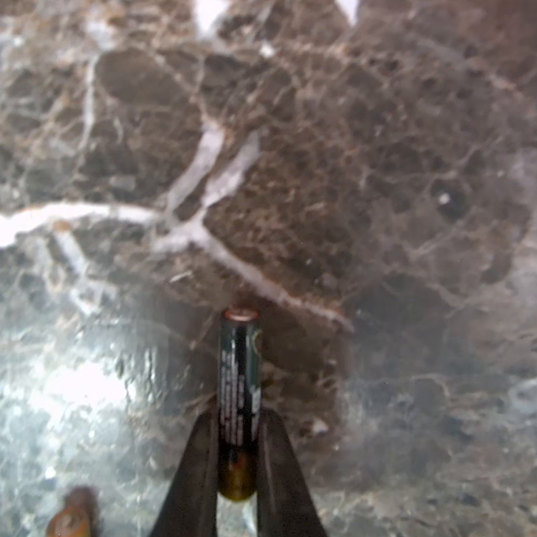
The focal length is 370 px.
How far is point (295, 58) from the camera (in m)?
0.084
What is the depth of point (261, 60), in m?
0.084
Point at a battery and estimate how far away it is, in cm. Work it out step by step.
Position in the image: (240, 327)
Edges: (238, 500), (240, 307)
Apparent size = sqrt((240 - 238)^2 + (500 - 307)^2) = 193 px
Physical size: about 4.2 cm
Distance from the camera = focal length * physical size / apparent size = 370 * 4.2 / 193 = 8.1 cm
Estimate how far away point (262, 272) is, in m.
0.091
